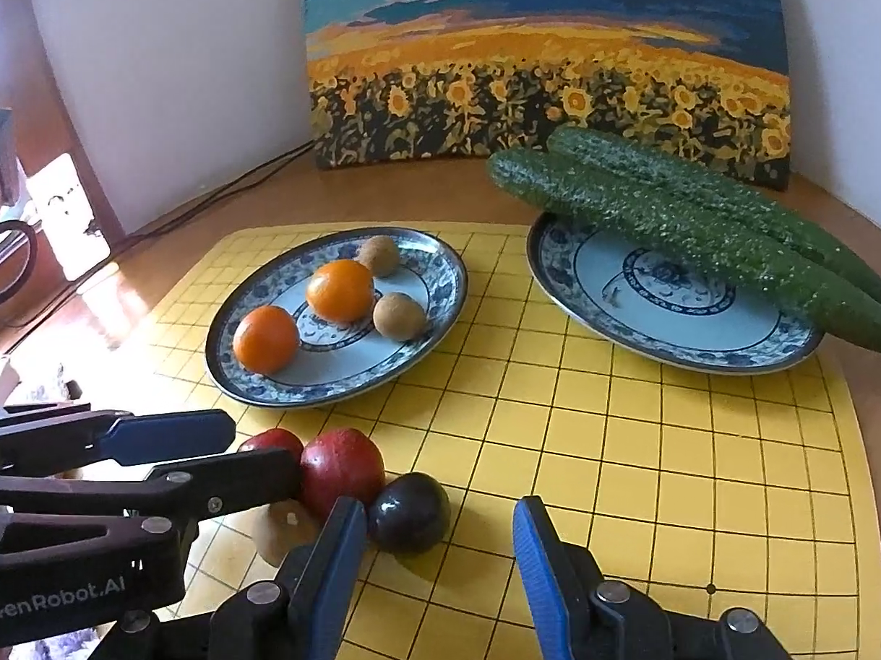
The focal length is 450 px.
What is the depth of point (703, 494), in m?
0.144
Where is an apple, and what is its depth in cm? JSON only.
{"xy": [342, 461], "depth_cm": 14.4}
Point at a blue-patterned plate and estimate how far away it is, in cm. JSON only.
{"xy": [338, 363], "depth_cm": 21.2}
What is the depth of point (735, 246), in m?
0.166
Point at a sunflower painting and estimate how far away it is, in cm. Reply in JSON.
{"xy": [459, 31], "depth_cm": 31.7}
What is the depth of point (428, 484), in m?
0.140
